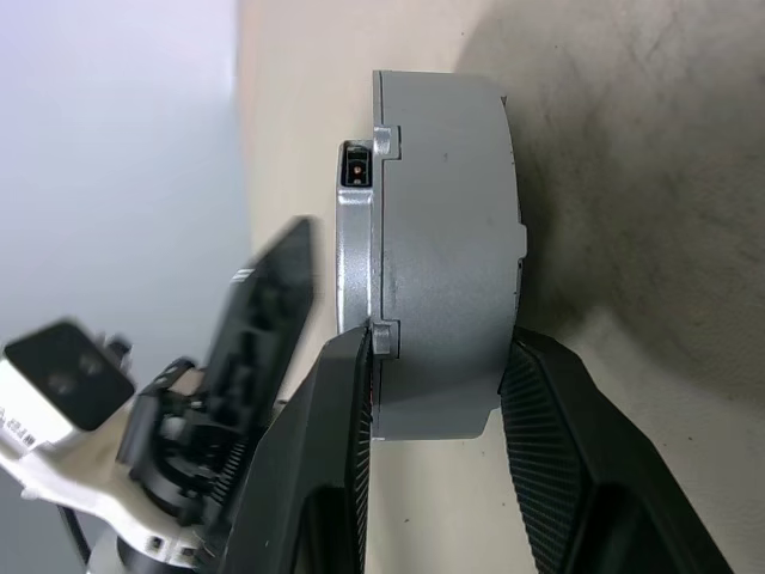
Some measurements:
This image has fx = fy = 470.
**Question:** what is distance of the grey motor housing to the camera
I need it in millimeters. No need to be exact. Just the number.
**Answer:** 82

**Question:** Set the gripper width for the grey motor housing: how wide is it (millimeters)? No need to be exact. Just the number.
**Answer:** 36

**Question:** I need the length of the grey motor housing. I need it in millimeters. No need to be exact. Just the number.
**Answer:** 77

